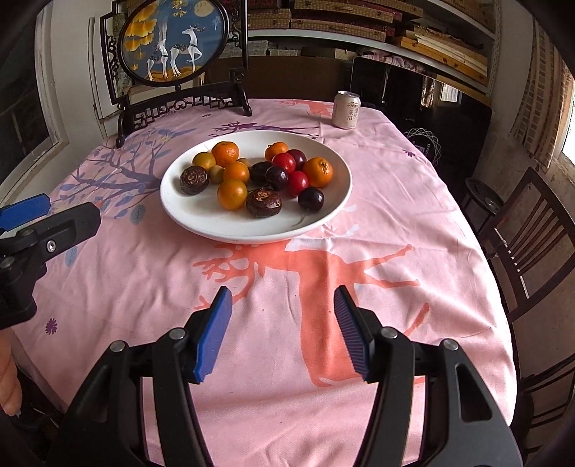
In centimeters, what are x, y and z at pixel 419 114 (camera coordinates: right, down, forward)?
(150.2, -133.6, 184.2)

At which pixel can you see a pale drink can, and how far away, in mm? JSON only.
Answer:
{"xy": [346, 110], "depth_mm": 446}

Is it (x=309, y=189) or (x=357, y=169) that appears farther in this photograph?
(x=357, y=169)

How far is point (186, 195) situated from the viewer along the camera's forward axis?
27.5 centimetres

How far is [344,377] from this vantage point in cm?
14.6

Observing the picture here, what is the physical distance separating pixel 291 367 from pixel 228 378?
0.168 feet

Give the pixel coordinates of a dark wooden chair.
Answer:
[528,230]

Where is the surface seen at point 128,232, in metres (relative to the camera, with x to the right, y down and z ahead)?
(-0.208, -0.002, 0.241)

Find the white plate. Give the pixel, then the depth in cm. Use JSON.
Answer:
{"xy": [201, 216], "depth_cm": 25.3}

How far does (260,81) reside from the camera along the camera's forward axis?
1.024 m

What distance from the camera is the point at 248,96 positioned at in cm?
109.0

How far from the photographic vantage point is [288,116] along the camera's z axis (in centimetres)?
51.6

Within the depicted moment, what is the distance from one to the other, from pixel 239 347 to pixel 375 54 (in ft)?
4.778

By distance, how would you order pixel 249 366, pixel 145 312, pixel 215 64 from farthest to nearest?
pixel 215 64, pixel 145 312, pixel 249 366

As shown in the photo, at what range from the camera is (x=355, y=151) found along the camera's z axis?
387 mm

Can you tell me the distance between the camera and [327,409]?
4.73 inches

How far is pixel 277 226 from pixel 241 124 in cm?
34.4

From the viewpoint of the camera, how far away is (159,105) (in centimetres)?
47.2

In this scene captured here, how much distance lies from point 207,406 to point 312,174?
0.904 feet
